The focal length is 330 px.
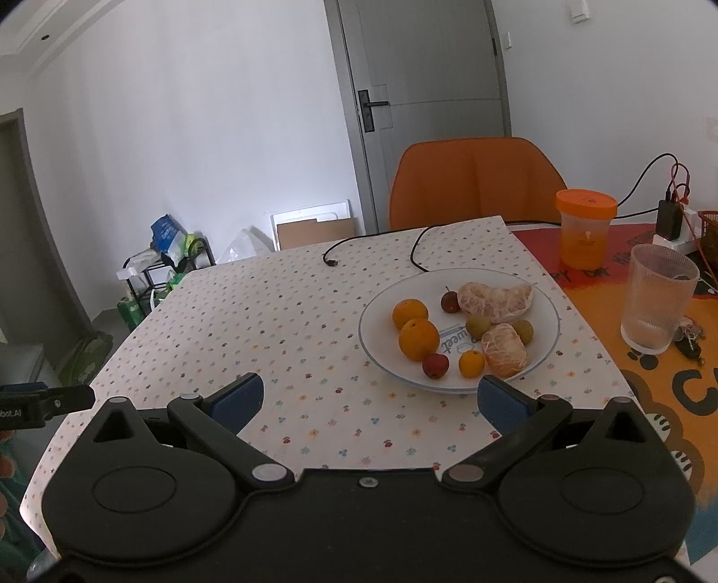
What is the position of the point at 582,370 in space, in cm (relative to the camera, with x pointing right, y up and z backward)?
(21.2, -7.2, -28.0)

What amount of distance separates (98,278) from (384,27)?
2.694 meters

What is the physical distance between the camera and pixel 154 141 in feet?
5.228

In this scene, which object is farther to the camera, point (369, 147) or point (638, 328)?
point (369, 147)

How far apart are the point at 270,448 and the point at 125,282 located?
223.7cm

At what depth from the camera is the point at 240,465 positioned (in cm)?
5.7

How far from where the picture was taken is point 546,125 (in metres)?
1.180

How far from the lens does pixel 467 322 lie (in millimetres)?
352

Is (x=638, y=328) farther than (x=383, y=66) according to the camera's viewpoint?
No

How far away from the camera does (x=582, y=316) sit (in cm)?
35.6

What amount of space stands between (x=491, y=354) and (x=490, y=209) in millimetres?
623

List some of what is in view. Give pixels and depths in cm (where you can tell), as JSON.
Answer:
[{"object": "orange-lidded jar", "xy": [584, 229], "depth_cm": 41.2}, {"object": "flowered tablecloth", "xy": [287, 323], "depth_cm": 45.0}, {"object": "white plate", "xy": [391, 359]}, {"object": "ribbed glass", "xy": [658, 305]}]

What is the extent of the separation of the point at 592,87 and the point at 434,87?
91.9cm

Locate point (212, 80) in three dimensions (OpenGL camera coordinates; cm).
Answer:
(-87.9, 121.9, -144.5)

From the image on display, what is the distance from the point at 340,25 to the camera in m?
1.312

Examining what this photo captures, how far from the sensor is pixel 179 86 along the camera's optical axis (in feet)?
4.715

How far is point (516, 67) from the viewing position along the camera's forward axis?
4.116ft

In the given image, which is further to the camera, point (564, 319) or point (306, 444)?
point (564, 319)
